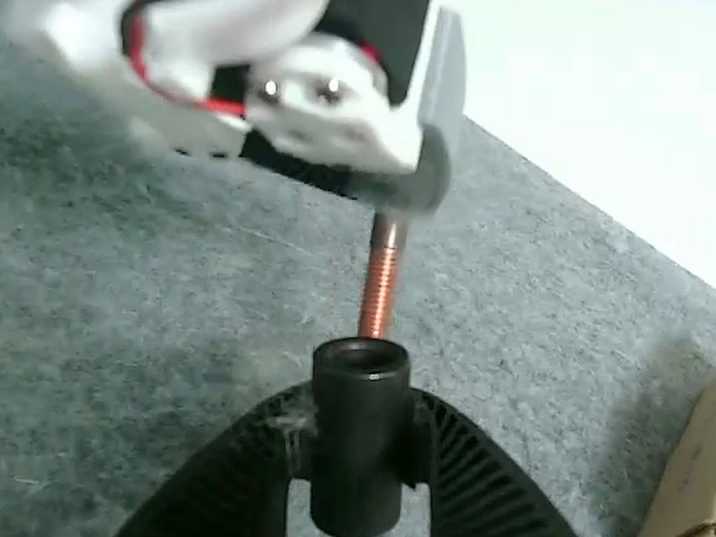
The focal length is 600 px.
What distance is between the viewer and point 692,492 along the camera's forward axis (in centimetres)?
22.5

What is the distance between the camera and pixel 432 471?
0.100 metres

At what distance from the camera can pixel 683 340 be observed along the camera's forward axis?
14.08 inches

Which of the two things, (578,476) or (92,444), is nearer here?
(92,444)

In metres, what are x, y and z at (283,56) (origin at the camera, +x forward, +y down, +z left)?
(0.099, -0.034, 0.012)

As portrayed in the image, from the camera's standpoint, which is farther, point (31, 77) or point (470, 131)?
point (470, 131)

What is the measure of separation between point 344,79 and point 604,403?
252mm

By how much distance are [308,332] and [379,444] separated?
15.6 centimetres

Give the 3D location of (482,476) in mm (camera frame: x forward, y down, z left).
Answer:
(96, 34, -20)

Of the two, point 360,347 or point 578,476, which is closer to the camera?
point 360,347

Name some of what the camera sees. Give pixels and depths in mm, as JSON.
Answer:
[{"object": "upright black sleeve", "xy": [356, 445], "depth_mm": 107}, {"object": "bolt", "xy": [382, 288], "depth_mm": 156}]

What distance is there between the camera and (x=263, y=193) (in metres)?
0.317

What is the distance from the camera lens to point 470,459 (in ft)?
0.329

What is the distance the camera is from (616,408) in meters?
0.295

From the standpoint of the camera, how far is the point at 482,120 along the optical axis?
0.467 m

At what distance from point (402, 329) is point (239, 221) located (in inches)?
3.71

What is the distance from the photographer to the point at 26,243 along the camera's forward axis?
24.6 centimetres

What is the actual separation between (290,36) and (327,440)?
0.068m
